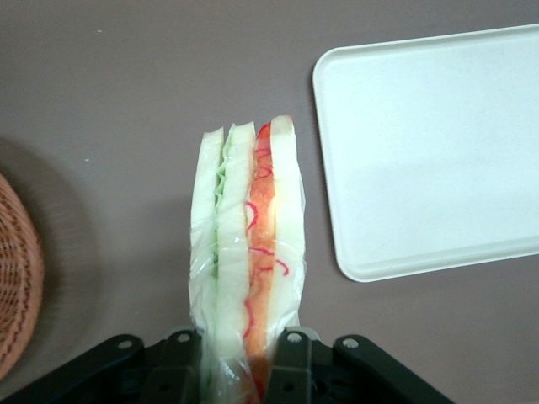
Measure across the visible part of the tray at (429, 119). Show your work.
Physical size ≈ 27.0 cm
Edges: (424, 38), (451, 266)
Apparent size = sqrt((451 - 424)^2 + (266 - 38)^2) = 230 px
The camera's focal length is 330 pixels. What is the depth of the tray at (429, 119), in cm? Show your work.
Distance = focal length * physical size / apparent size = 330 * 27.0 / 230 = 38.7 cm
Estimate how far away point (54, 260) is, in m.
0.362
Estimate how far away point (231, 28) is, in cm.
36.3
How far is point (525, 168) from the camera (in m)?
0.392
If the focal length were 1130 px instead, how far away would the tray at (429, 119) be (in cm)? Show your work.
Distance = focal length * physical size / apparent size = 1130 * 27.0 / 230 = 132.7 cm
